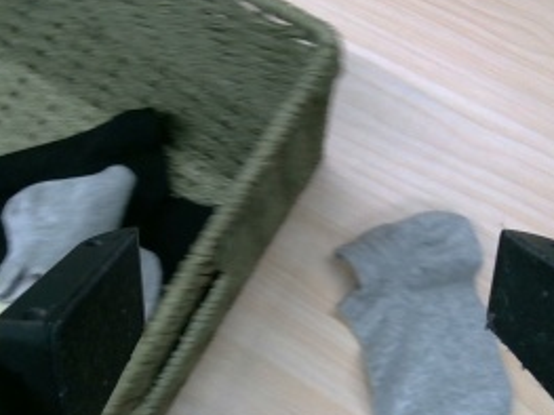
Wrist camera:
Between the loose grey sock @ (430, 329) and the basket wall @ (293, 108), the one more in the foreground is the basket wall.
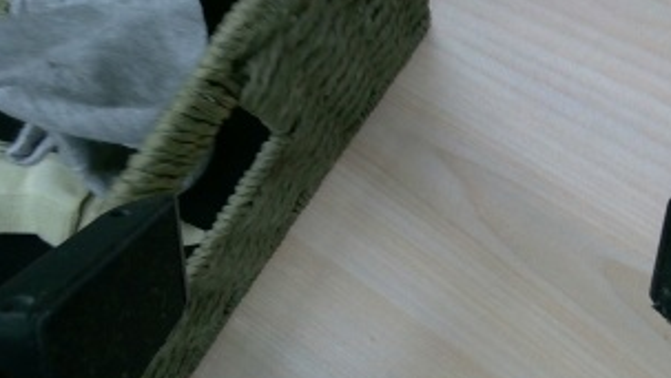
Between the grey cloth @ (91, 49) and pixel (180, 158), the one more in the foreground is pixel (180, 158).
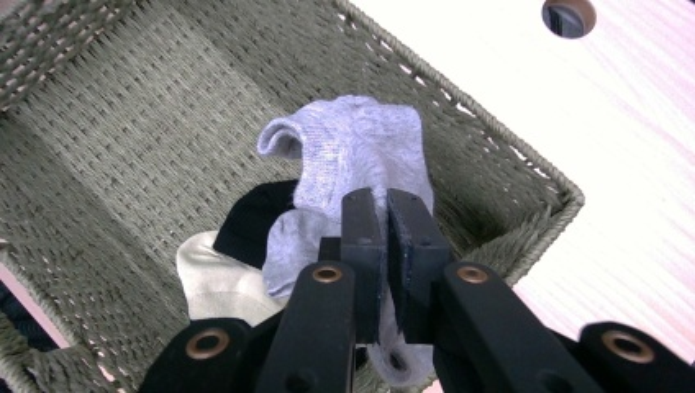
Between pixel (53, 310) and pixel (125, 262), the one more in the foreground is pixel (53, 310).
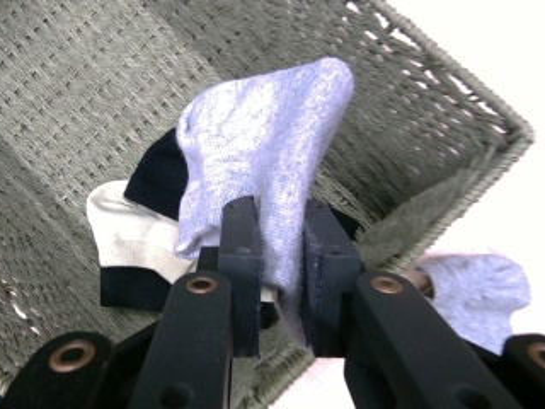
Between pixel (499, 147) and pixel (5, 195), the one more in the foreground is pixel (499, 147).
